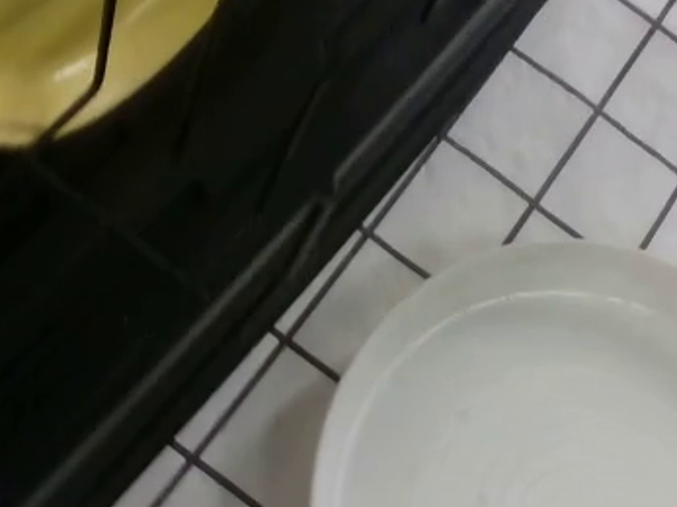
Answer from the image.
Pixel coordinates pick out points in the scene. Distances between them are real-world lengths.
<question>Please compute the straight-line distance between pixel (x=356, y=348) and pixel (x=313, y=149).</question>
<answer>66 mm</answer>
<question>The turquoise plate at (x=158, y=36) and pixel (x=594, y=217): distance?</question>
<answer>Not in the image</answer>
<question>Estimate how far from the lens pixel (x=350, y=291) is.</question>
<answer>370 mm</answer>
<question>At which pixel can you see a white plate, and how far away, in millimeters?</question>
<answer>(x=529, y=482), 360 mm</answer>
